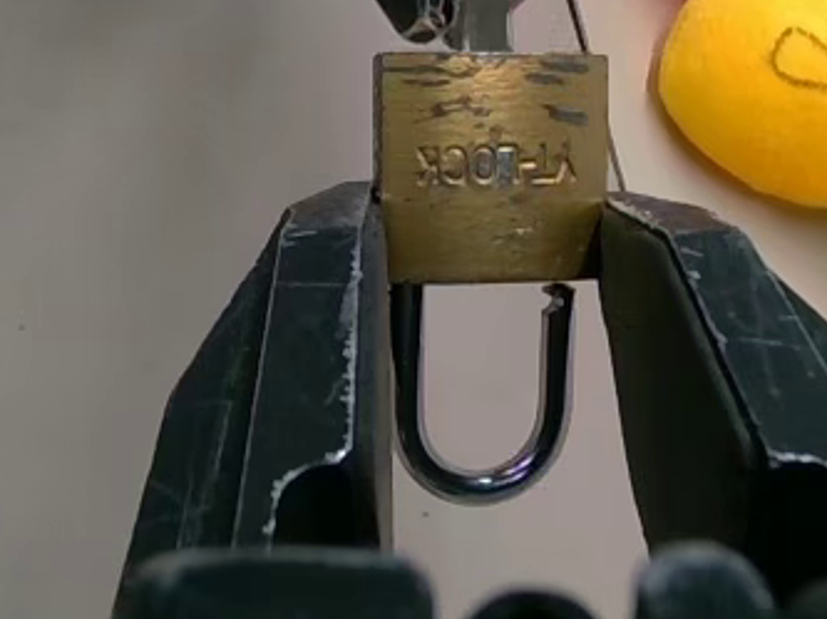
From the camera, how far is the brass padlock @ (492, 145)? 11.0 cm
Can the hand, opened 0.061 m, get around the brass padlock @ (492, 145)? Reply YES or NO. YES
